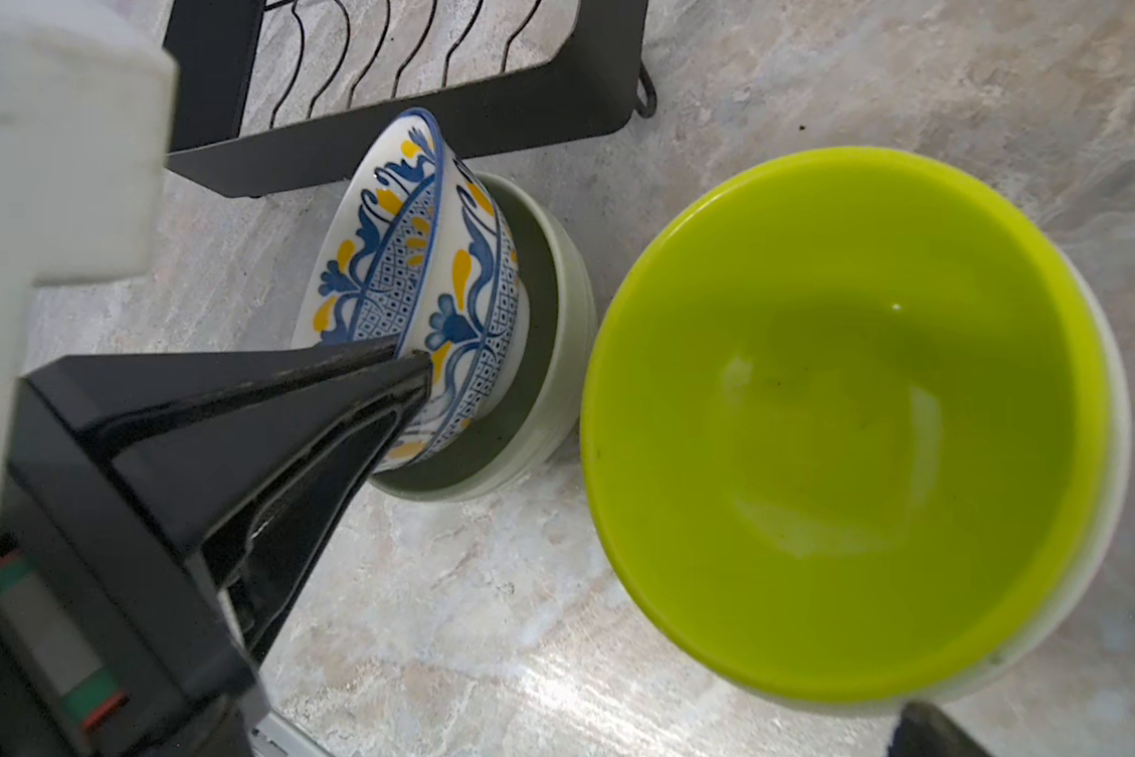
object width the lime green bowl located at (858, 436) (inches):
4.6
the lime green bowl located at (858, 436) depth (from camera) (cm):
18.6
